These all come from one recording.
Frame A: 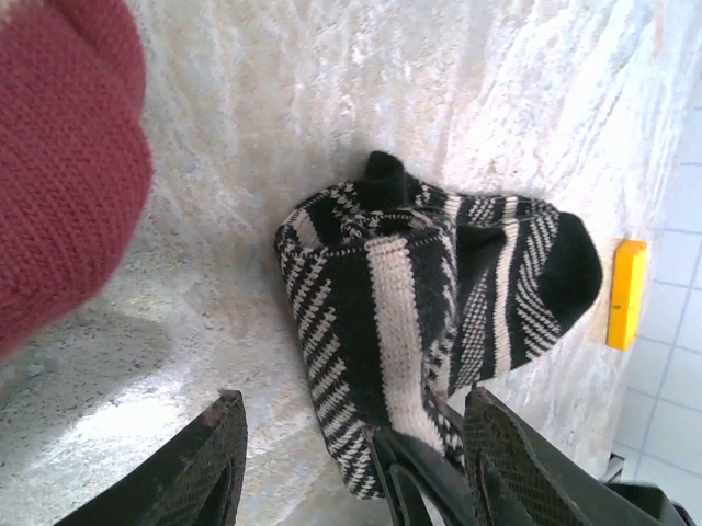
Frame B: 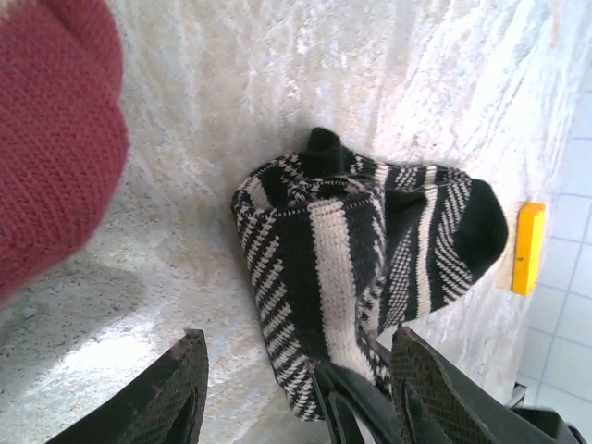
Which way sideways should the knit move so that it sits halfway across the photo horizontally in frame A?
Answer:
right
